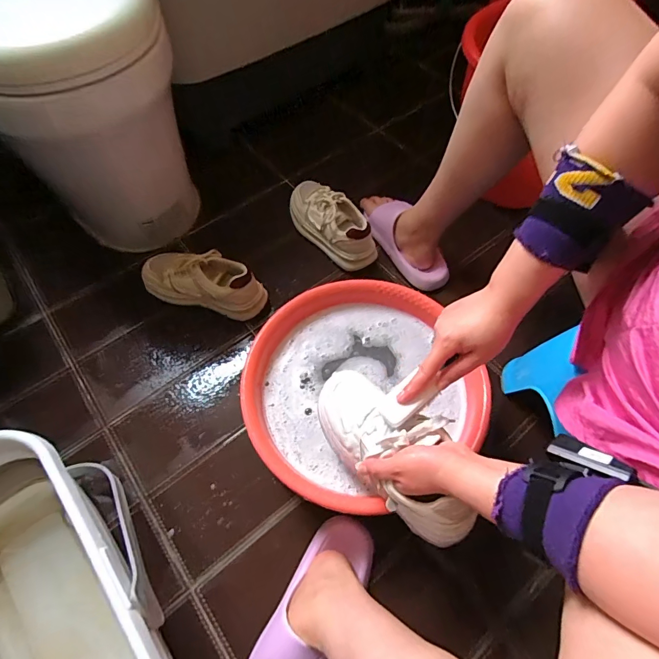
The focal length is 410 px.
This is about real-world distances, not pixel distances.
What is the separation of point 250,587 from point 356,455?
26.7 cm

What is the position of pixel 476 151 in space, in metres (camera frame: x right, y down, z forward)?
(0.220, -0.266, 0.610)

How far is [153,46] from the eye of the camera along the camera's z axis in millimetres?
571

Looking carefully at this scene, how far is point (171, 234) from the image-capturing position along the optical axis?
0.890 meters

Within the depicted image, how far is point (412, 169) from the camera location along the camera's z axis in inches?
44.15

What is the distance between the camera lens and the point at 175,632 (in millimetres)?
557

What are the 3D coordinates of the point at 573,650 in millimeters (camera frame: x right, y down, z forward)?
(177, 233, 295)

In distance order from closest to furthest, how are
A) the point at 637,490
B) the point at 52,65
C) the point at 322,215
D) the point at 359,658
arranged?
the point at 637,490 < the point at 359,658 < the point at 52,65 < the point at 322,215

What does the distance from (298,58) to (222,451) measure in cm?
97.0

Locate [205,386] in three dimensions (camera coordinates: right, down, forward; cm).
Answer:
(-22.5, 10.4, 73.8)

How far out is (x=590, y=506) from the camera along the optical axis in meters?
0.306

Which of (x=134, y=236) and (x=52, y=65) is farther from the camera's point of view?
(x=134, y=236)

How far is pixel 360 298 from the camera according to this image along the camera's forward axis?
70.3 centimetres

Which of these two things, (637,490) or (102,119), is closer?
(637,490)

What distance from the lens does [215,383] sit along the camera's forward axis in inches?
29.02

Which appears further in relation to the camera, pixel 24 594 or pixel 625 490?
pixel 24 594

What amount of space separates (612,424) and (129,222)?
2.796 feet

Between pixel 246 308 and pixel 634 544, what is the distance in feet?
2.107

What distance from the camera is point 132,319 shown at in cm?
82.1

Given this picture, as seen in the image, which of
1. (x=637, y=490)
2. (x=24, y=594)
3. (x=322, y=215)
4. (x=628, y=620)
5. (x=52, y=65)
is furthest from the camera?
(x=322, y=215)

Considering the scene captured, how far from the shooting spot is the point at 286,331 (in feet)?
2.232

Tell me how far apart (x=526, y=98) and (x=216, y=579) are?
0.756 metres

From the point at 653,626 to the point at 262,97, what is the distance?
1.196m
